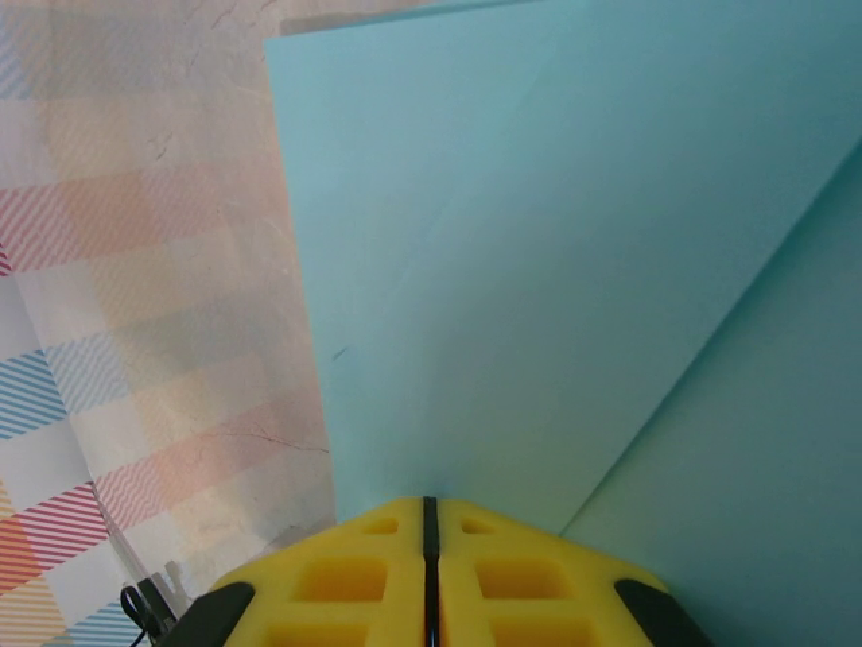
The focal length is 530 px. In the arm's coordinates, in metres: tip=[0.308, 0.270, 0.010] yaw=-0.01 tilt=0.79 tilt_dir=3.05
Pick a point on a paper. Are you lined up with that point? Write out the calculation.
Paper: at (509, 303)
Going straight down, the gripper lands at: (441, 519)
Error right in the image ≈ 0.014 m
Error up in the image ≈ 0.044 m
Image right, in the arm's axes = (cos(yaw), sin(yaw)) = (cos(-0.01), sin(-0.01)) = (1.000, -0.010)
Image up, in the arm's axes = (-sin(yaw), cos(yaw)) = (0.010, 1.000)
Move = error right × image right + error up × image up = 0.014 × (1.000, -0.010) + 0.044 × (0.010, 1.000) = (0.014, 0.044) m
Goal = tip + move = (0.308, 0.270) + (0.014, 0.044) = (0.322, 0.314) m
Length of the move = √(0.014² + 0.044²) = 0.046 m
Lined up (within 0.02 m)? 0.046 ≥ 0.02, so no
